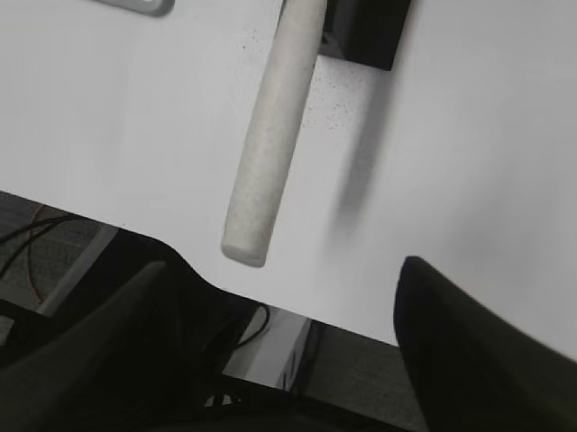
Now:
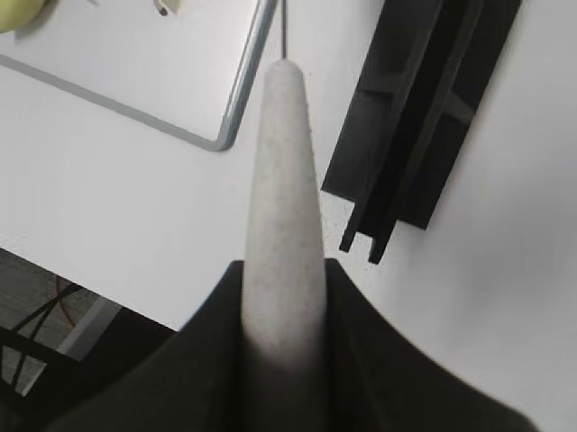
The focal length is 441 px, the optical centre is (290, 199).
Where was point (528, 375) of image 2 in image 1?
[513, 223]
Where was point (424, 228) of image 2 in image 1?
[387, 69]
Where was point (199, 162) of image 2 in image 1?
[139, 31]
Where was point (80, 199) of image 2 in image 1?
[11, 94]
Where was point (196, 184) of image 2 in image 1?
[139, 58]
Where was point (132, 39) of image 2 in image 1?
out of view
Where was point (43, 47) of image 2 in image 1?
out of view
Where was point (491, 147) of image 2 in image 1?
out of view
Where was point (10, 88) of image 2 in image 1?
out of view
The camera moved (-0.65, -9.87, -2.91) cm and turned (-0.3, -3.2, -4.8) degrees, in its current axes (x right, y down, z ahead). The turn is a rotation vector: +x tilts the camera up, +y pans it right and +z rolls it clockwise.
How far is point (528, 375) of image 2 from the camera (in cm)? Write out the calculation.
Same point in image 1: (513, 223)
Lens distortion: small
Corrected for the turn = (513, 223) rotated by (0.3, 3.2, 4.8) degrees = (542, 242)
Shift in y = 242 - 375 = -133 px
Pixels from centre = 242 - 199 = 43 px
Depth = (focal length * move down - pixels from centre * move ahead) / shift = (441 * (-9.87) - 43 * (-2.91)) / (-133) = (-4352.67 - (-125.13)) / (-133) = -4227.54 / (-133) = 31.8 cm
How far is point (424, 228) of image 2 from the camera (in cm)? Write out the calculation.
Same point in image 1: (387, 69)
Lens distortion: small
Corrected for the turn = (387, 69) rotated by (0.3, 3.2, 4.8) degrees = (424, 74)
Shift in y = 74 - 228 = -154 px
Pixels from centre = 74 - 199 = -125 px
Depth = (focal length * move down - pixels from centre * move ahead) / shift = (441 * (-9.87) - (-125) * (-2.91)) / (-154) = (-4352.67 - 363.75) / (-154) = -4716.42 / (-154) = 30.6 cm
